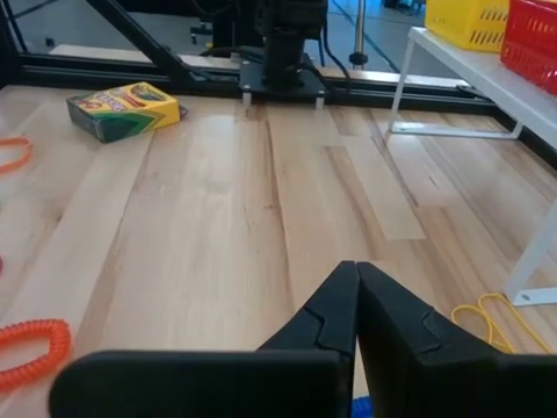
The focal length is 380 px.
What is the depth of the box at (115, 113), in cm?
41.3
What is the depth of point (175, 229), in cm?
31.9
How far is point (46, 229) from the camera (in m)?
0.298
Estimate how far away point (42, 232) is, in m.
0.294
